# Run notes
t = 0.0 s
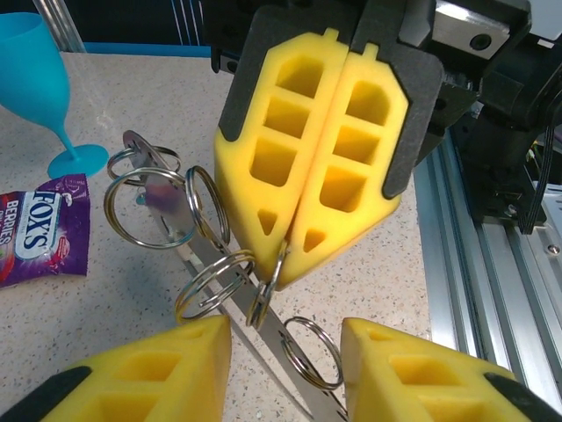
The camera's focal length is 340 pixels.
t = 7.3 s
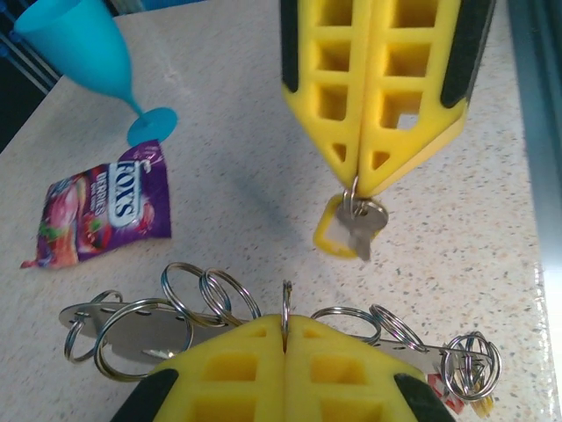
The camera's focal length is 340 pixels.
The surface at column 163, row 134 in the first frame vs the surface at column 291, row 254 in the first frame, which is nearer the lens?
The surface at column 291, row 254 in the first frame.
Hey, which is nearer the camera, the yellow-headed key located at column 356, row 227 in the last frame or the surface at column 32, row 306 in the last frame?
The yellow-headed key located at column 356, row 227 in the last frame.
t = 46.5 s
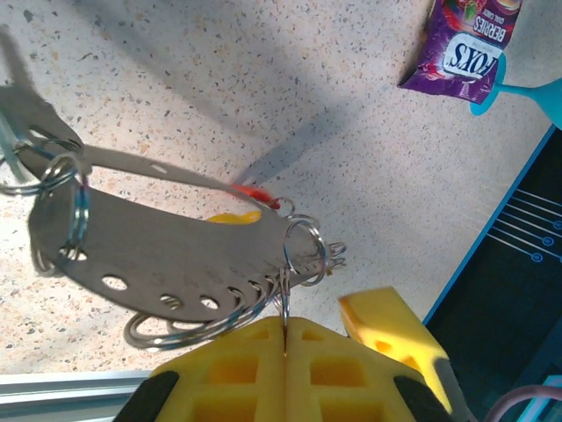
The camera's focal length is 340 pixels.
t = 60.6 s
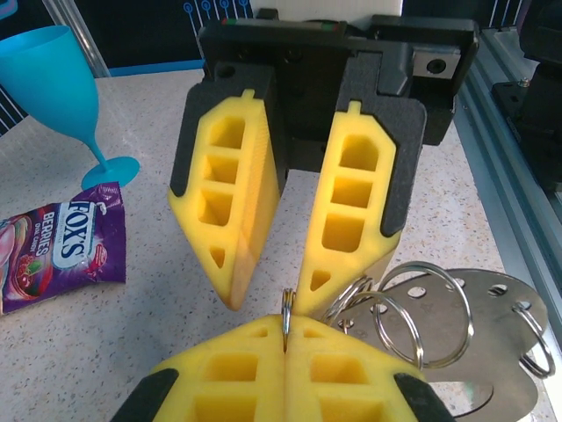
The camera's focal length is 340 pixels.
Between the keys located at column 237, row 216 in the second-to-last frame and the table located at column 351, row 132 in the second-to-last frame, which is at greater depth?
The table.
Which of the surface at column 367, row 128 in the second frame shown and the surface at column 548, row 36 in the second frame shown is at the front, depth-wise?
The surface at column 367, row 128 in the second frame shown.
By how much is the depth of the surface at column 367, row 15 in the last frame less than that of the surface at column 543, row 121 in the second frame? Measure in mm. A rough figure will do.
183 millimeters.
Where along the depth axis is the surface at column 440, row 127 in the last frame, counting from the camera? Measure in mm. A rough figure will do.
128 millimeters.
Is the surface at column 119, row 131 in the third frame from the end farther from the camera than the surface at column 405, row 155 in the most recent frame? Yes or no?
Yes.
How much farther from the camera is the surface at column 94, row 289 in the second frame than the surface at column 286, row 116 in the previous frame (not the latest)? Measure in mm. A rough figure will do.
91 millimeters.
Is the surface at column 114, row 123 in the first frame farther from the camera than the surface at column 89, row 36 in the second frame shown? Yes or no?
Yes.
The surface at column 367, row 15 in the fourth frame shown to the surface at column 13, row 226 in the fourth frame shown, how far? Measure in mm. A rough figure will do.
374 millimeters.
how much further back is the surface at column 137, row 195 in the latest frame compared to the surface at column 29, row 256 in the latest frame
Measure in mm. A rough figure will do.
91 millimeters.
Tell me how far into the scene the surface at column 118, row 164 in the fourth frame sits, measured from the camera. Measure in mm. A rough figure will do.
448 millimeters.
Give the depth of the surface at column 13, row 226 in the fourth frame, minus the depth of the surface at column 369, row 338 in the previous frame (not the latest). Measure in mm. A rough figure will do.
223 millimeters.
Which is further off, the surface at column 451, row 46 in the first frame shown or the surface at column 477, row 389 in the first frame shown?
The surface at column 451, row 46 in the first frame shown.
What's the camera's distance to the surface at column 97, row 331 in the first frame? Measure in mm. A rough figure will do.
291 millimeters.
